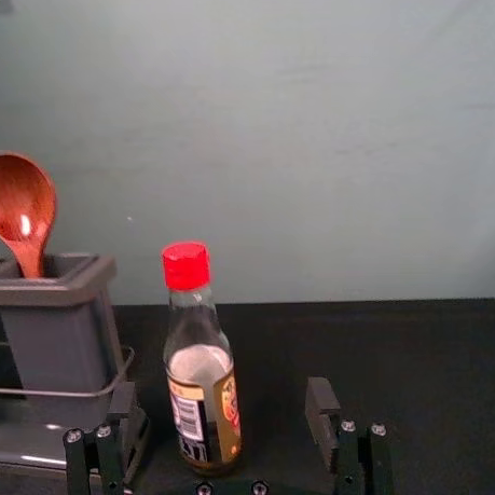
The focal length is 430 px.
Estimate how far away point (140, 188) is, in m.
0.846
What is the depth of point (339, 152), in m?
0.758
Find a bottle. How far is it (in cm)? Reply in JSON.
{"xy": [203, 377], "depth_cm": 27.4}
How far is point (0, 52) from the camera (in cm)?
80.0
